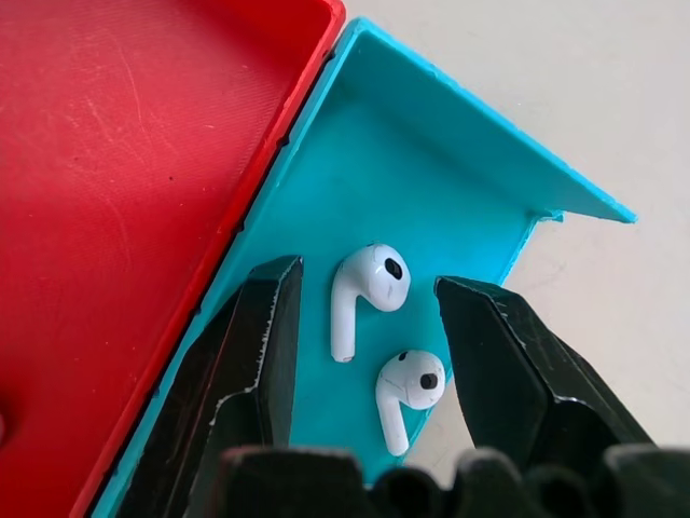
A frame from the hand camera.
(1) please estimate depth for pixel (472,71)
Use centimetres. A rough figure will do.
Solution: Approximately 11 cm.
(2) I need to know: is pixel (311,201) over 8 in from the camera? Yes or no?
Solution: no
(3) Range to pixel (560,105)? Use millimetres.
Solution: 120 mm.
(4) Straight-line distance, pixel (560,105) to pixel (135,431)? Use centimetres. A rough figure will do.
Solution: 13 cm
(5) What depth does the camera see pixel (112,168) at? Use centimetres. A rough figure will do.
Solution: Roughly 9 cm.
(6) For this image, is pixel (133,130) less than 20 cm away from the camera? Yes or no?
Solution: yes
